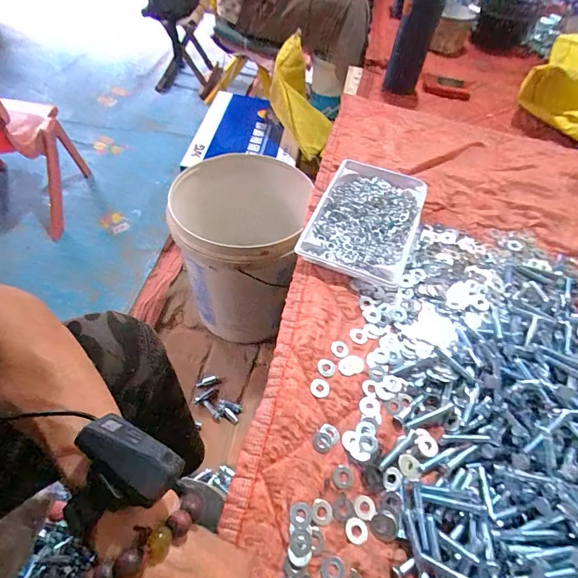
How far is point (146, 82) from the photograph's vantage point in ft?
4.520

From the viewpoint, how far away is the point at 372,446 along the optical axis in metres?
0.417

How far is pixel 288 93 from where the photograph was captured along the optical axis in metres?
0.932

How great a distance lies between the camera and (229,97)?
105.2 cm

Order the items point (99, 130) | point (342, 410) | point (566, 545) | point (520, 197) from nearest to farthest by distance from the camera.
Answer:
point (566, 545), point (342, 410), point (520, 197), point (99, 130)

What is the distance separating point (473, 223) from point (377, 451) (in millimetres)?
402

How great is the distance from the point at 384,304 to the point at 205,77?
1.221 m

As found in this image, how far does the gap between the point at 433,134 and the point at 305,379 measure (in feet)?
1.785

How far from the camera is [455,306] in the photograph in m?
0.499

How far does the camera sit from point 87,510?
26.2cm

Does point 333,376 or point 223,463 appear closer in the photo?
point 333,376

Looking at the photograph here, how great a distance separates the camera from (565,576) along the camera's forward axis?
0.318 meters

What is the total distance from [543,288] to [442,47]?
0.665 m

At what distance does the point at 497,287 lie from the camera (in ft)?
1.668

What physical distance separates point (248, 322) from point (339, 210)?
1.255 ft

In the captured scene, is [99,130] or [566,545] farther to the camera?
[99,130]

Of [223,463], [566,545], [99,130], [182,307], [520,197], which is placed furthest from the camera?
[99,130]

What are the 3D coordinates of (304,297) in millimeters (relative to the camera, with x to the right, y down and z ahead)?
(21, 12, 521)

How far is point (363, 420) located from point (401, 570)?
0.451 feet

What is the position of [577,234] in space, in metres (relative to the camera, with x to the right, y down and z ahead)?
(0.454, -0.085, 0.607)

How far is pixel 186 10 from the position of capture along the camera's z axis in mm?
1200

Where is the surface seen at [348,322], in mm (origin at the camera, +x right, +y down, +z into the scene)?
(79, 44, 510)
